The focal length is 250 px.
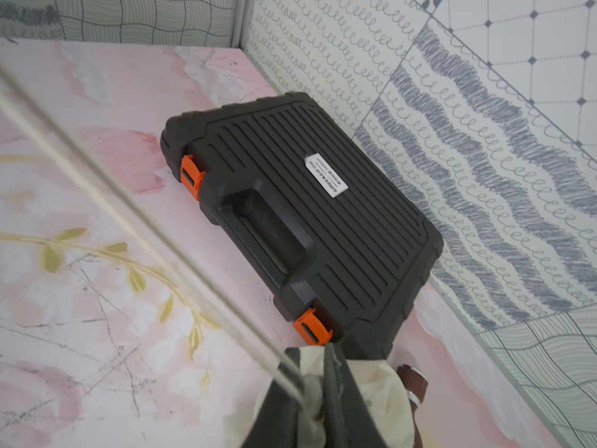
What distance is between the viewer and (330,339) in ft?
0.88

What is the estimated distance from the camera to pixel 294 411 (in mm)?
67

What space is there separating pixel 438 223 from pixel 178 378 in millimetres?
431

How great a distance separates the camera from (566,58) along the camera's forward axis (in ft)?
0.86

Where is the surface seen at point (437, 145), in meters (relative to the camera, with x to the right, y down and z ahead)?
(0.224, -0.118, 0.389)

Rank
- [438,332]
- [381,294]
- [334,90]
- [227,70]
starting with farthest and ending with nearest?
[227,70] > [334,90] > [438,332] > [381,294]

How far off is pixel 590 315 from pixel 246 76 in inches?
27.86

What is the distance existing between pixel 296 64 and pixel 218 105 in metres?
0.20

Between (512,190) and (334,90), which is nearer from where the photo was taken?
(512,190)

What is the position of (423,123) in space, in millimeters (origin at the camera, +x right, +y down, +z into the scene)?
(204, -152, 393)

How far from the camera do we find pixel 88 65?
0.41 meters

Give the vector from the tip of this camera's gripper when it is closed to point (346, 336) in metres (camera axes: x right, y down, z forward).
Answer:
(0.044, 0.057, 0.158)

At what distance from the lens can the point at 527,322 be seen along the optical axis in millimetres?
386

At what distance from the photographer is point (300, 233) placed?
300mm

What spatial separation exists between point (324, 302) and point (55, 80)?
1.554 ft

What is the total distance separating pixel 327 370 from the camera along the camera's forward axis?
80mm

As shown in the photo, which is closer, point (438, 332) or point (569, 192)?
point (569, 192)

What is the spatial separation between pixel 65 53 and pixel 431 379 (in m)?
0.72

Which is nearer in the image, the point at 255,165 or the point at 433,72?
the point at 255,165

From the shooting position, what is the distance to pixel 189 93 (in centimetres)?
46.4

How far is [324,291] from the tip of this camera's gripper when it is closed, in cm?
17.5

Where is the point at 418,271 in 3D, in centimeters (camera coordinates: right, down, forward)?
(16.7, 6.1, 33.9)

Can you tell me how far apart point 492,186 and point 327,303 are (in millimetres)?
300

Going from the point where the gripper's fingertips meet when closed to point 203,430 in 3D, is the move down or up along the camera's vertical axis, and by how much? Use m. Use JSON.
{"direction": "down", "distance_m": 0.130}

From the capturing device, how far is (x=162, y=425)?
0.23 m

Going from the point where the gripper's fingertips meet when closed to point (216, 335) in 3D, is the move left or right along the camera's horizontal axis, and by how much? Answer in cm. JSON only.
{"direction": "left", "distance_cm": 9.4}

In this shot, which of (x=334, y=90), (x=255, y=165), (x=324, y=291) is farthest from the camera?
(x=334, y=90)
